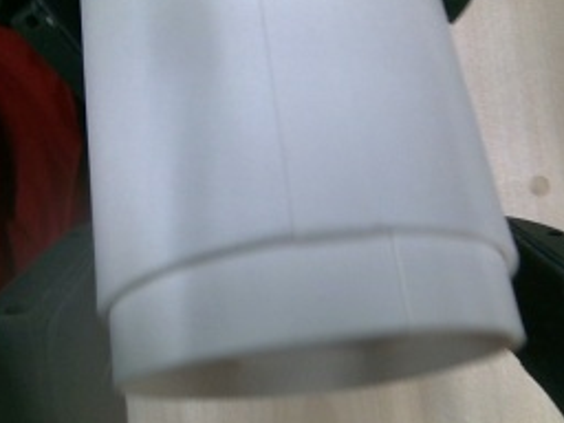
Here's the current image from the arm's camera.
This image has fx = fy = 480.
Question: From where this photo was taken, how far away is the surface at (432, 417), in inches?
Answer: 6.2

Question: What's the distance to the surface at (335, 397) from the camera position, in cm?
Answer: 16.3

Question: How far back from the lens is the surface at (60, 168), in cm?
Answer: 26.8

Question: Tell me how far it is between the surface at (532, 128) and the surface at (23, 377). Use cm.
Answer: 15.8

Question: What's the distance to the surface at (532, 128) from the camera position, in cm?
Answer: 15.8

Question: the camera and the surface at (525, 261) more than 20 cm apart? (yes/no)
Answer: No.

